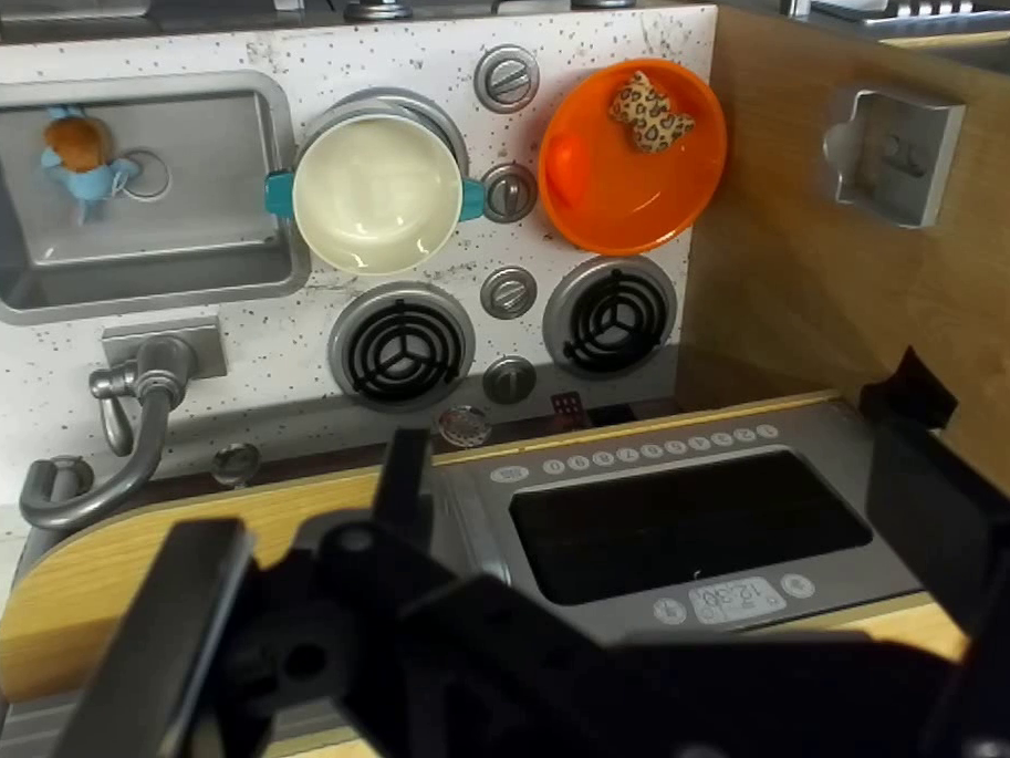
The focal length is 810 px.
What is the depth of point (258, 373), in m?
0.72
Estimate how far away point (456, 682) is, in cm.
8.9
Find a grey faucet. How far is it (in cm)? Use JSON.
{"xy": [163, 374], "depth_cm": 65.3}
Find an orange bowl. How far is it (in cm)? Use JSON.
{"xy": [628, 205], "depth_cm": 70.7}
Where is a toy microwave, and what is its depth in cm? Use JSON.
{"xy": [696, 526], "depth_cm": 48.7}
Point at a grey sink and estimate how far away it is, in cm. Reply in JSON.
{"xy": [198, 161], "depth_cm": 67.8}
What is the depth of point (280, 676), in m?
0.10
